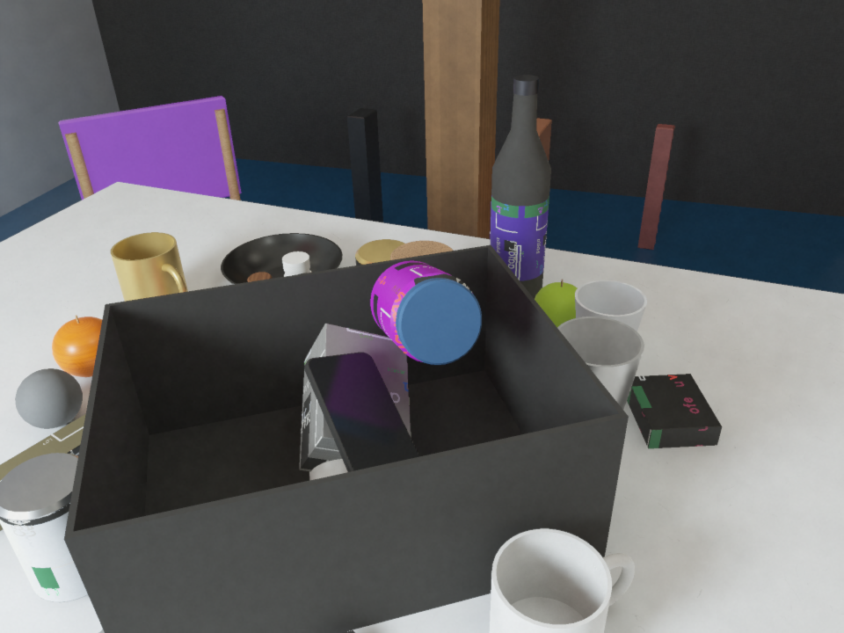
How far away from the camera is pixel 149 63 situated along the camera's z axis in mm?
3843

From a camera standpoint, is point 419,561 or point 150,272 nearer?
point 419,561

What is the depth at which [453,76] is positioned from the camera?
2.101 m

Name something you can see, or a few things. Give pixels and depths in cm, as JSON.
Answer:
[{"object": "phone", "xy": [359, 411], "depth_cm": 63.6}, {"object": "mug", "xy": [150, 270], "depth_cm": 94.5}]

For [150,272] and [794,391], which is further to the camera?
[150,272]

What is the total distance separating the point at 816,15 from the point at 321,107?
222.9 cm

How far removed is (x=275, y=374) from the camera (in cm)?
79.5

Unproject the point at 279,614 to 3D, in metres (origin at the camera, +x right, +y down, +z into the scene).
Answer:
(-0.110, 0.230, 0.554)

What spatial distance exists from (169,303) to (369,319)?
208mm

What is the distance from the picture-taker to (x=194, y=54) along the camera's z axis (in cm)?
373.5

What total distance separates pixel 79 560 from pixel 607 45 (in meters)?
3.124

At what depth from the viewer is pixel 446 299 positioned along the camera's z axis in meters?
0.612

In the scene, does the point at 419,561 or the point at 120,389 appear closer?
the point at 419,561

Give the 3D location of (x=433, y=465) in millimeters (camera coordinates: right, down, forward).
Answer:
(9, 107, 516)

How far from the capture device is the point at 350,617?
22.83 inches

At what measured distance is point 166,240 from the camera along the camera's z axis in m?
1.003

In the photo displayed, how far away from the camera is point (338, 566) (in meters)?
0.544

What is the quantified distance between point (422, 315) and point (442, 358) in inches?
1.68
